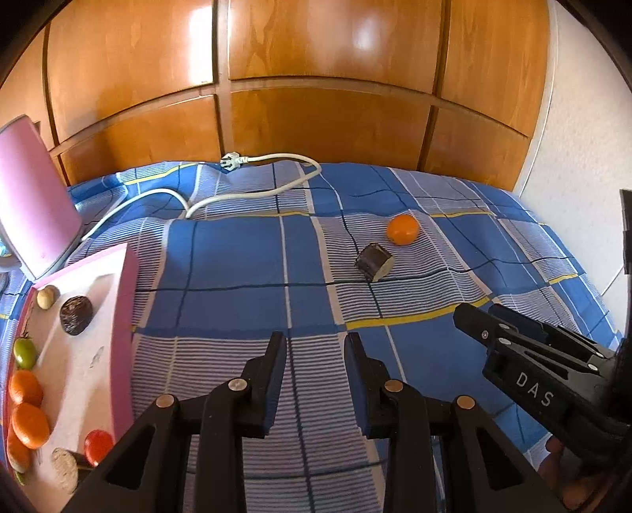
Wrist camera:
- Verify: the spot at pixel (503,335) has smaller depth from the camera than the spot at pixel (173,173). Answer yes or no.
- yes
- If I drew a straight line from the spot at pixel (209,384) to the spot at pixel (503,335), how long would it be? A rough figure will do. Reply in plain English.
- The spot at pixel (209,384) and the spot at pixel (503,335) sit about 187 mm from each other.
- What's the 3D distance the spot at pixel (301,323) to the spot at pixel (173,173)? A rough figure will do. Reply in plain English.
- From the spot at pixel (301,323) to the spot at pixel (173,173) it is 348 mm.
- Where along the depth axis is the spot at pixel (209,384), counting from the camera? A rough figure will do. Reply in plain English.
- Measured from the camera, the spot at pixel (209,384) is 148 mm away.
